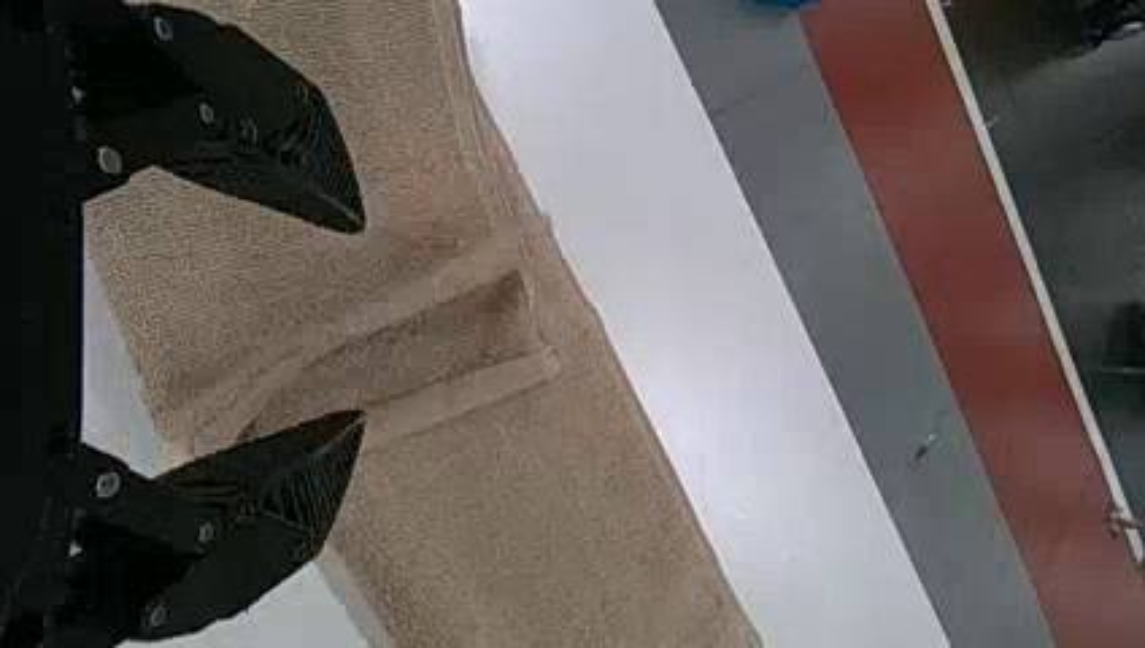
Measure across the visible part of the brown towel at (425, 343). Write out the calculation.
Actual size ≈ 18.3 cm
Endpoints: (192, 455), (570, 275)
Size in the image = √((570 - 192)² + (455 - 275)²) = 419 px
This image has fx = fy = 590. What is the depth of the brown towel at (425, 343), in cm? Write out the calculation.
Depth = focal length · actual size / size in the image = 590 · 18.3 / 419 = 25.8 cm
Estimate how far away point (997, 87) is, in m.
2.477
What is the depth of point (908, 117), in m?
2.066
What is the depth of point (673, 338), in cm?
35.6
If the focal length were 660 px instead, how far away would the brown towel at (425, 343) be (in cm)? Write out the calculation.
Depth = focal length · actual size / size in the image = 660 · 18.3 / 419 = 28.8 cm
